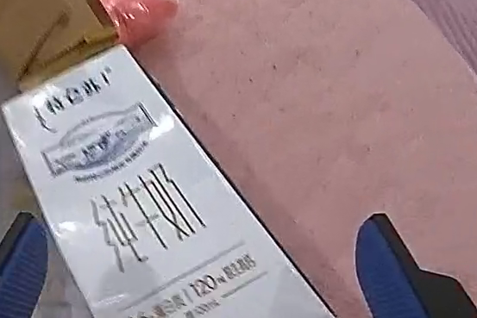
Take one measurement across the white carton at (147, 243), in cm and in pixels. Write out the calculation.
Physical span ≈ 5.2 cm
Edges: (76, 282), (238, 195)
Span in pixels = sqrt((238 - 76)^2 + (282 - 195)^2) = 184 px
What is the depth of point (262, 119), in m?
0.218
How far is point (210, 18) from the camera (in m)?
0.265
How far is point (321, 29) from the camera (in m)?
0.248
